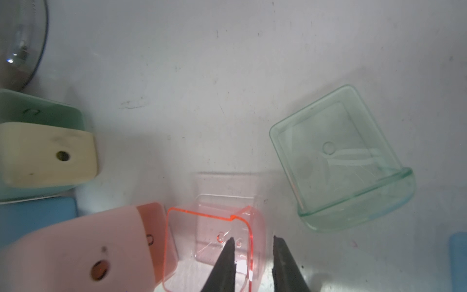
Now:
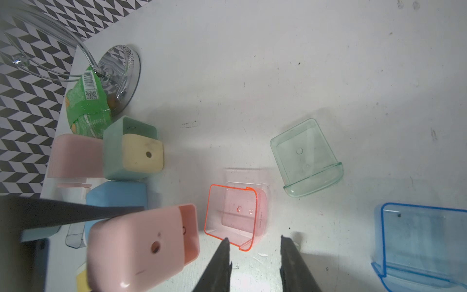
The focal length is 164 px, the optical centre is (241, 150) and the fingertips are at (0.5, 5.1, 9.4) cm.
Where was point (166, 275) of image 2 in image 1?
out of view
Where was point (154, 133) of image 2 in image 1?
[77, 120]
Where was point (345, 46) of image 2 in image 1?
out of view
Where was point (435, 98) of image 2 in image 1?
out of view
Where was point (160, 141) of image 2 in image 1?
[87, 131]
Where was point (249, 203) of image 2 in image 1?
[236, 230]
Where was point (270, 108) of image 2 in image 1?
[264, 73]
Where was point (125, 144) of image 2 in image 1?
[5, 142]
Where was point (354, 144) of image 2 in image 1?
[410, 130]
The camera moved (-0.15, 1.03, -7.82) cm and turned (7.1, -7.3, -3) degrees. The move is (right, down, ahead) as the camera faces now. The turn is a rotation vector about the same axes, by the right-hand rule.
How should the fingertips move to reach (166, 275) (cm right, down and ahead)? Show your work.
Match in image 1: out of view, so can't triangulate
Depth ≈ 12.6 cm
Right of the camera ≈ -5.8 cm
Down from the camera ≈ 9.1 cm
From the fingertips = (right, down, depth) - fingertips = (-5.8, 9.1, 12.6) - (0.5, 5.1, 9.4) = (-6.3, 4.0, 3.2) cm
Between the fingers? no
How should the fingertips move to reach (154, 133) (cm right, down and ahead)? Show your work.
Match in image 1: (77, 120)
Lens distortion: small
Without the rotation = (77, 120) rotated by (-7.1, 7.3, 3) degrees = (117, 136)
Shift in x = 117 - 154 = -37 px
Pixels from centre = 117 - 241 = -124 px
Depth = (focal length · move right - pixels from centre · move ahead) / shift = (164 · (-0.15) - (-124) · (-7.82)) / (-37) = (-24.6 - 969.68) / (-37) = -994.28 / (-37) = 26.9 cm
Right of the camera ≈ -14.4 cm
Down from the camera ≈ -2.5 cm
From the fingertips = (right, down, depth) - fingertips = (-14.4, -2.5, 26.9) - (0.5, 5.1, 9.4) = (-14.9, -7.6, 17.5) cm
Between the fingers? no
